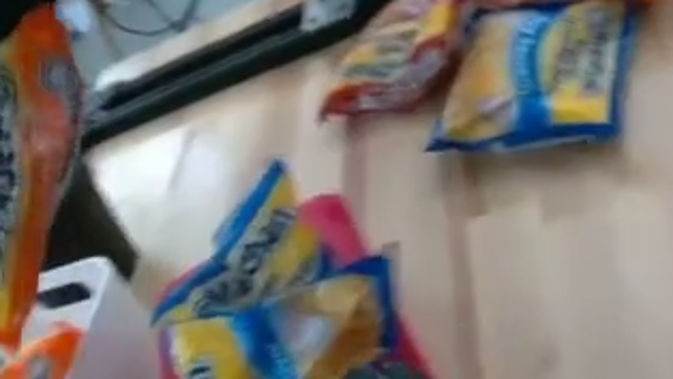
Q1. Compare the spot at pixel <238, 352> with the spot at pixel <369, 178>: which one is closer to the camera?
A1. The spot at pixel <238, 352>.

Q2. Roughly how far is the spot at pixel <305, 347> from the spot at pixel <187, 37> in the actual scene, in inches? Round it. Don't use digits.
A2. Twenty-four inches.

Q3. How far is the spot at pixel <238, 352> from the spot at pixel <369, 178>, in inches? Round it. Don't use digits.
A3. Nine inches.

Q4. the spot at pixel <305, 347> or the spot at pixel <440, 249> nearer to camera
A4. The spot at pixel <305, 347>.

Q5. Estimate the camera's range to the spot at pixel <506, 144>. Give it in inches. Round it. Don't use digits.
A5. Eighteen inches.

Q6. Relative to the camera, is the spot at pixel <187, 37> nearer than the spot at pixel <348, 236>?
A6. Nope.

